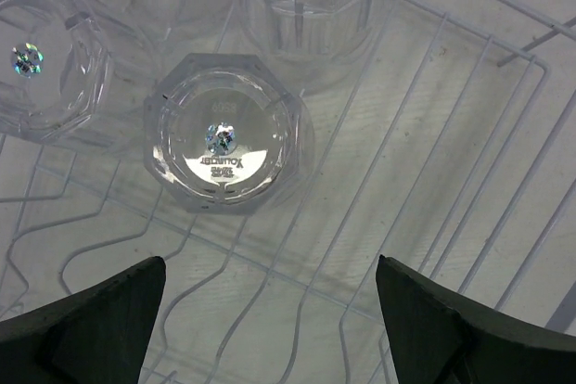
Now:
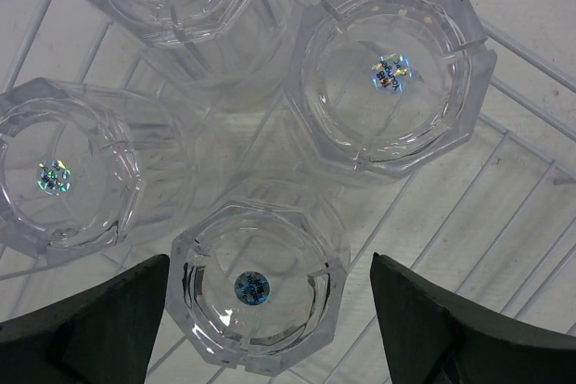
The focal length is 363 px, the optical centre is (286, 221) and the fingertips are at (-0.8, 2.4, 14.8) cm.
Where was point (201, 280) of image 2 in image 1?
[175, 136]
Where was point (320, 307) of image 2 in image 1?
[286, 147]
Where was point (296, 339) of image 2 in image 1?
[266, 181]
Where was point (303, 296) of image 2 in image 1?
[269, 142]
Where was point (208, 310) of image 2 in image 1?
[184, 164]
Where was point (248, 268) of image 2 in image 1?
[215, 120]
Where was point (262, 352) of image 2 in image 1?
[237, 200]
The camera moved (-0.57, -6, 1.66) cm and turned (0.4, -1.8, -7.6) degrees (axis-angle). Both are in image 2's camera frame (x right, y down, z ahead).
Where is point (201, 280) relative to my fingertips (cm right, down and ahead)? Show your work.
Match in image 1: (175, 136)
Lens distortion: small
Corrected for the turn = (175, 136) rotated by (-0.4, 1.8, 7.6) degrees = (199, 126)
Shift in y = 126 - 280 = -154 px
Pixels from centre = 126 - 221 = -95 px
Depth = (focal length × move down - pixels from centre × move ahead) / shift = (363 × (-6) - (-95) × 1.66) / (-154) = (-2178 - (-157.7)) / (-154) = -2020.3 / (-154) = 13.1 cm
Right of the camera = (x - centre x) × depth / focal length = (201 - 286) × 13.1 / 363 = -3.1 cm
Down from the camera = (y - centre y) × depth / focal length = (280 - 221) × 13.1 / 363 = 2.1 cm
From the fingertips = (right, down, depth) - fingertips = (-3.1, 2.1, 13.1) - (-0.8, 2.4, 14.8) = (-2.3, -0.3, -1.7) cm
Is that point where the fingertips would close? maybe
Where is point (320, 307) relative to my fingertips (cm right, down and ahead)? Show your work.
Match in image 1: (286, 147)
Lens distortion: small
Corrected for the turn = (286, 147) rotated by (-0.4, 1.8, 7.6) degrees = (307, 151)
Shift in y = 151 - 307 = -156 px
Pixels from centre = 151 - 221 = -70 px
Depth = (focal length × move down - pixels from centre × move ahead) / shift = (363 × (-6) - (-70) × 1.66) / (-156) = (-2178 - (-116.2)) / (-156) = -2061.8 / (-156) = 13.2 cm
Right of the camera = (x - centre x) × depth / focal length = (320 - 286) × 13.2 / 363 = 1.2 cm
Down from the camera = (y - centre y) × depth / focal length = (307 - 221) × 13.2 / 363 = 3.1 cm
From the fingertips = (right, down, depth) - fingertips = (1.2, 3.1, 13.2) - (-0.8, 2.4, 14.8) = (2.0, 0.7, -1.6) cm
Is that point where the fingertips would close? maybe
